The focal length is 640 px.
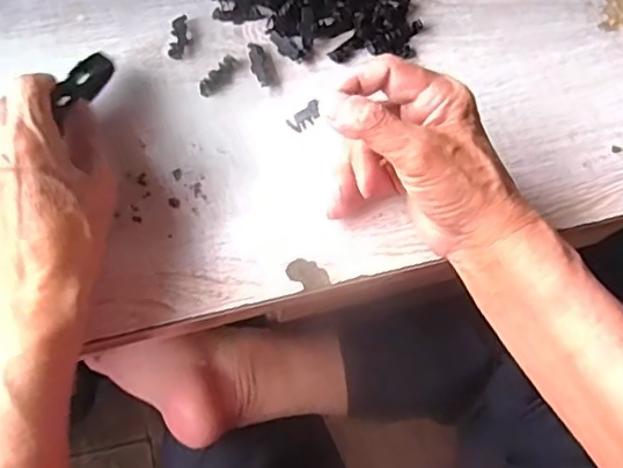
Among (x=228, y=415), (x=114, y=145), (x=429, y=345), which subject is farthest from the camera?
(x=429, y=345)

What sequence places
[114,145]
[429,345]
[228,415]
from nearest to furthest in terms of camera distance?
[114,145], [228,415], [429,345]

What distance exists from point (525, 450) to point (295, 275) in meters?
0.327

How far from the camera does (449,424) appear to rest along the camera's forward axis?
622 millimetres

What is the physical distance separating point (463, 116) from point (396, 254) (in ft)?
0.329

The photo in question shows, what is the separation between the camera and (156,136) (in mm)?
428

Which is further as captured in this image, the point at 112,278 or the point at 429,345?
the point at 429,345

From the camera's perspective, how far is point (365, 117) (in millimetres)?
344

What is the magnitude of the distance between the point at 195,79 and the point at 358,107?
0.149 meters

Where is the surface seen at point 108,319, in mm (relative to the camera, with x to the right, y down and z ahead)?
(-120, 49, 377)

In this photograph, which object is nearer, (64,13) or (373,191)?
(373,191)

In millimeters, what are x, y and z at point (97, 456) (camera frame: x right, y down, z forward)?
(-352, 362, 1075)

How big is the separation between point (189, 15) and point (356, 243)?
0.688 feet

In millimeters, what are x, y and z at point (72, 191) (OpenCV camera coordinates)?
(-131, -24, 344)

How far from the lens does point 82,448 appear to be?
1.069 m

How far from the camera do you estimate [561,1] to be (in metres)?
0.502

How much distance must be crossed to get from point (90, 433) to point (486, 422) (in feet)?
2.367

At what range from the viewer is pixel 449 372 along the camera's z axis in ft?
2.028

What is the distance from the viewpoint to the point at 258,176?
1.403 feet

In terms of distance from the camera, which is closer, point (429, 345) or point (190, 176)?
point (190, 176)

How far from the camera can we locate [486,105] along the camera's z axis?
46.0 centimetres

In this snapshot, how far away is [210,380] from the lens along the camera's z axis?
1.808 feet

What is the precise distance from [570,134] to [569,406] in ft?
0.635
